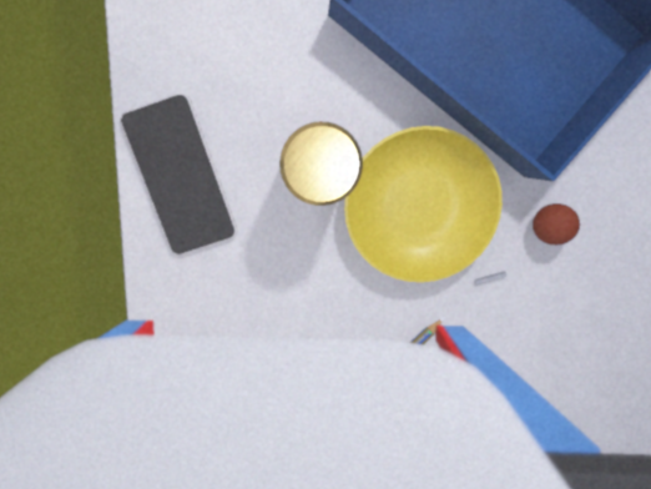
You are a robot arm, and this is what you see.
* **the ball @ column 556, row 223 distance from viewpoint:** 0.46 m
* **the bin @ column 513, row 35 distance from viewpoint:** 0.46 m
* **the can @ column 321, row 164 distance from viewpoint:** 0.36 m
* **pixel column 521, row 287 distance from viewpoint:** 0.52 m
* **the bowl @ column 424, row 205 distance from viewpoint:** 0.49 m
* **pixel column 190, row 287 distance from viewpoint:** 0.51 m
